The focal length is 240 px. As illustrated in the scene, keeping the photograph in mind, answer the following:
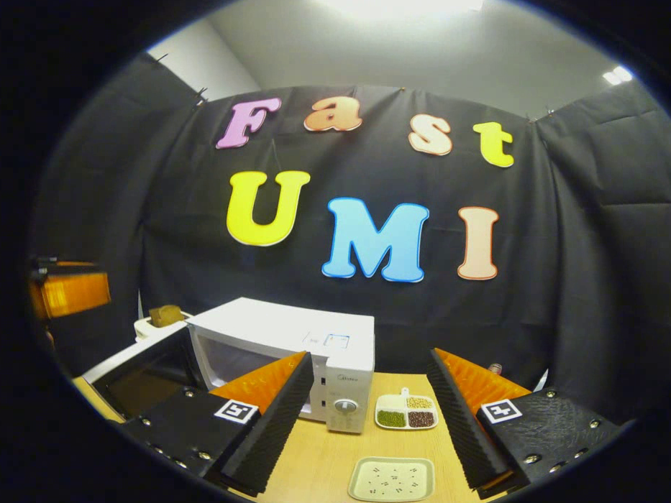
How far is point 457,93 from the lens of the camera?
791 mm

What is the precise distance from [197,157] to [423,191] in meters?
0.97

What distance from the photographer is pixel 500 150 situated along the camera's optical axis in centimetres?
72.5

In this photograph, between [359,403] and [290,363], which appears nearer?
[290,363]

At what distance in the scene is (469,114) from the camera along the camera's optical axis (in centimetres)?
76.1

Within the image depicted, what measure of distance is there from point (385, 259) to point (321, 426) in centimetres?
62.1

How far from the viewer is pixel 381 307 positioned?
0.77 metres

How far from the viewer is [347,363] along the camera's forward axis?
344mm

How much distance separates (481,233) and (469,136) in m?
0.50

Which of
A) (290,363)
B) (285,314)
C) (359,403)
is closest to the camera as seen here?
(290,363)

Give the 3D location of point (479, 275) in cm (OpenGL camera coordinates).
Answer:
(52.4, -9.9, -72.2)

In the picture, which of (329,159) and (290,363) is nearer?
(290,363)

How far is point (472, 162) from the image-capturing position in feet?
2.47

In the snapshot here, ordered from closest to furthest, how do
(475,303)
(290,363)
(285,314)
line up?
1. (290,363)
2. (285,314)
3. (475,303)

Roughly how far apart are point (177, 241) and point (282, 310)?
1.897 ft

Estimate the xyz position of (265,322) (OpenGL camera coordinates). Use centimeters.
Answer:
(-16.3, -17.9, -48.5)

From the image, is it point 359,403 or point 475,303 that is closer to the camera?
point 359,403

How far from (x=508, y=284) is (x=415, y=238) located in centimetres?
43.9

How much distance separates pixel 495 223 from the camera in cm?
72.7

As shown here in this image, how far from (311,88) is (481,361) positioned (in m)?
1.55

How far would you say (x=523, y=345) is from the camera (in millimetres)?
618

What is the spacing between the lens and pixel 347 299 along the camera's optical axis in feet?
2.56

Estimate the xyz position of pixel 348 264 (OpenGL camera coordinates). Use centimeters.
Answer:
(4.4, -4.8, -78.0)
